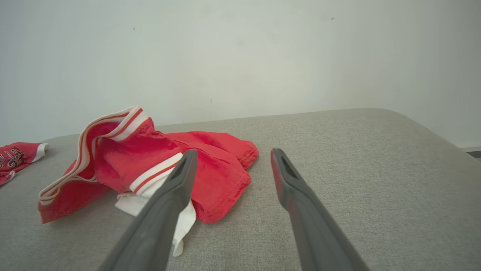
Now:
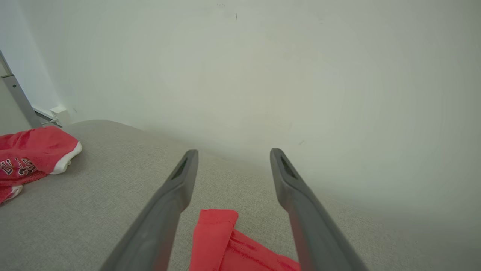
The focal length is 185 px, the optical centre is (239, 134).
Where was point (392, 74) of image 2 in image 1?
[242, 26]
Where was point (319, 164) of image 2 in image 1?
[234, 103]
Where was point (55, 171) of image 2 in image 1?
[38, 152]
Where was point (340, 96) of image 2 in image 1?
[222, 50]
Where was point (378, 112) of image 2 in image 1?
[248, 52]
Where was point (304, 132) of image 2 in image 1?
[215, 84]
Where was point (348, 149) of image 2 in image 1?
[245, 84]
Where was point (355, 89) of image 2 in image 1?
[228, 43]
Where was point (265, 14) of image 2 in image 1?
[155, 13]
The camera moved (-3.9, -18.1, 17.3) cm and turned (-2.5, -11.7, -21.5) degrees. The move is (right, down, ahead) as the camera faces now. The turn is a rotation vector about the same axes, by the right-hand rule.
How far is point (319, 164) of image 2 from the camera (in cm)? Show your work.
In image 1: (234, 103)
Lens distortion: small
With the camera's turn undone = (234, 103) rotated by (2.5, 11.7, 21.5) degrees = (285, 102)
Parallax in y = 102 - 164 = -62 px
Pixels from centre = 102 - 134 = -32 px
Depth = (focal length * move down - pixels from centre * move ahead) / parallax = (185 * (-18.1) - (-32) * 17.3) / (-62) = (-3348.5 - (-553.6)) / (-62) = -2794.9 / (-62) = 45.1 cm
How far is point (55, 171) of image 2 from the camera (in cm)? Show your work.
In image 1: (38, 152)
Lens distortion: too large to triangulate
Depth by eye ~ 27.7 cm
